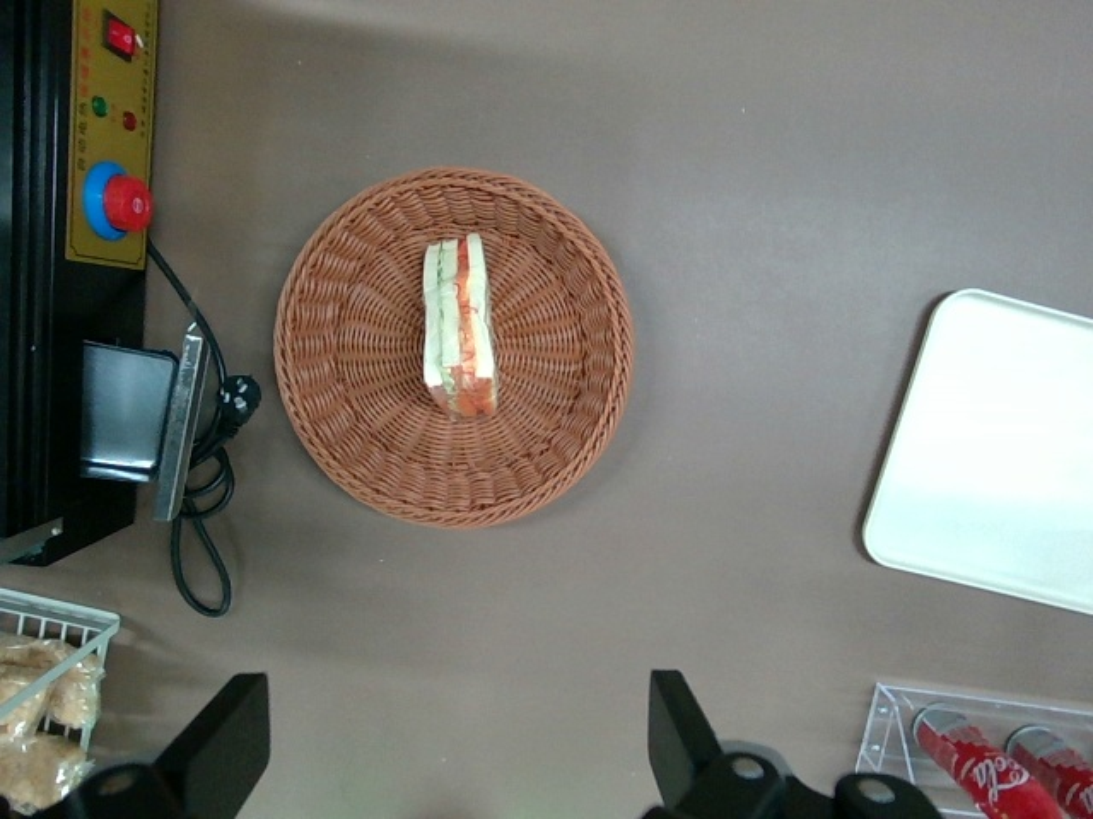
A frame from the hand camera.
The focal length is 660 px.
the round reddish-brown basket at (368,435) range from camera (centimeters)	57.8
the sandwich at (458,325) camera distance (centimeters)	48.9
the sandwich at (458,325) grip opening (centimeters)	4.9
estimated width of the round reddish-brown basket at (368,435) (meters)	0.289
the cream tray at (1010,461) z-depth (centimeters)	61.4
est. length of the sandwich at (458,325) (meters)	0.145
